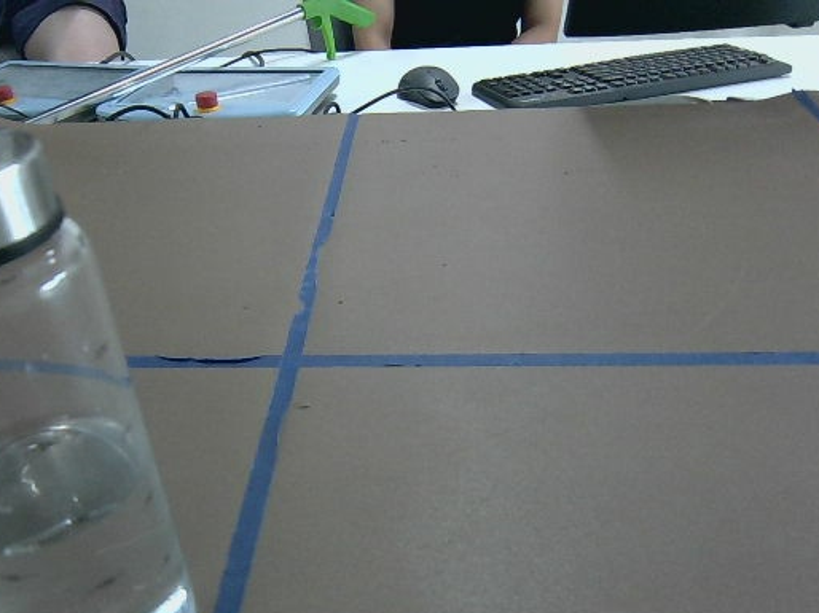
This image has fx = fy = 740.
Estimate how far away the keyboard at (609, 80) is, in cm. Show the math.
Actual size ≈ 43.1 cm
Opposite edges: (481, 98), (771, 59)
Size in the image = √((771 - 481)² + (98 - 59)²) = 293 px
Depth = focal length · actual size / size in the image = 740 · 43.1 / 293 = 108.9 cm
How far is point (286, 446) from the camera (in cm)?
32.4
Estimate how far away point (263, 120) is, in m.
0.692
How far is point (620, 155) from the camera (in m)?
0.580
